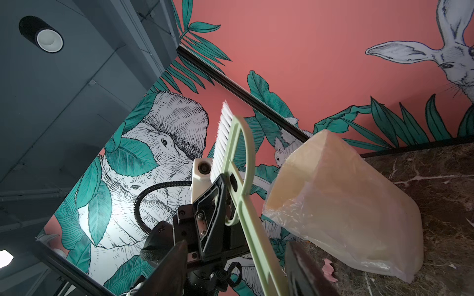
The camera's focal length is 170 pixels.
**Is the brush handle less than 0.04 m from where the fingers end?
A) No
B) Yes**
B) Yes

